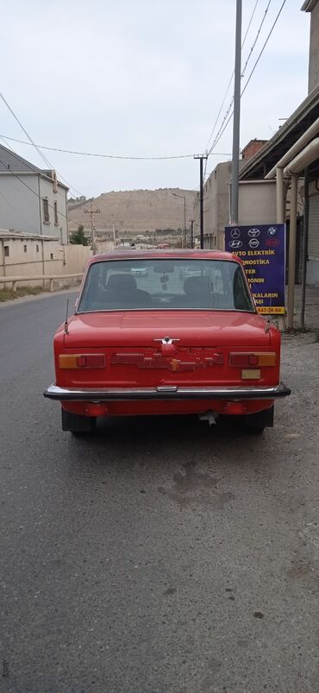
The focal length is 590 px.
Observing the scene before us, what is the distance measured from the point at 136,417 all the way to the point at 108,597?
2988mm

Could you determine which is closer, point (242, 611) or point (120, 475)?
point (242, 611)

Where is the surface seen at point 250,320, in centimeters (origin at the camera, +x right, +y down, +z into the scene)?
(74, -21, 486)

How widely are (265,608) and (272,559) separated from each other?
1.48 feet

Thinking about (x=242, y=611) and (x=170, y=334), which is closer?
(x=242, y=611)

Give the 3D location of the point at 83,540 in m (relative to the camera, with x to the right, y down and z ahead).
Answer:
(-0.44, 1.11, 3.40)

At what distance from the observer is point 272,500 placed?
12.9 feet

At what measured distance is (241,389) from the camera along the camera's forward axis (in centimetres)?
428

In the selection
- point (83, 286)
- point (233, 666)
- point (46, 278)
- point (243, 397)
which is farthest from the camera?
point (46, 278)

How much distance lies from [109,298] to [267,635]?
3422mm

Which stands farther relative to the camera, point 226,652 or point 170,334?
point 170,334

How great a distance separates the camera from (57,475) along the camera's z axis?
439 centimetres

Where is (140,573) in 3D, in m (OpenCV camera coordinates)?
(-0.10, 1.17, 3.07)

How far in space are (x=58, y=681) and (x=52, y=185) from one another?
4420cm

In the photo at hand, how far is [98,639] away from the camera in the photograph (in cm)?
255

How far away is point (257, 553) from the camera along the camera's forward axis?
3.26 metres

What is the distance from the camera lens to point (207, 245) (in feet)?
192

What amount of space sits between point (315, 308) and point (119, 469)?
1059 cm

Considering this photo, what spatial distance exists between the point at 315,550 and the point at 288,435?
2.01 metres

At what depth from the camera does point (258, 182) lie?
1167 cm

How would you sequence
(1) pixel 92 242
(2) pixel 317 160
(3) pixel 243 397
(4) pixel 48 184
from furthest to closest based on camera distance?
(1) pixel 92 242, (4) pixel 48 184, (2) pixel 317 160, (3) pixel 243 397

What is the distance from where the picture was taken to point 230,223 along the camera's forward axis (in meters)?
13.8

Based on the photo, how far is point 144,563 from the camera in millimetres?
3158
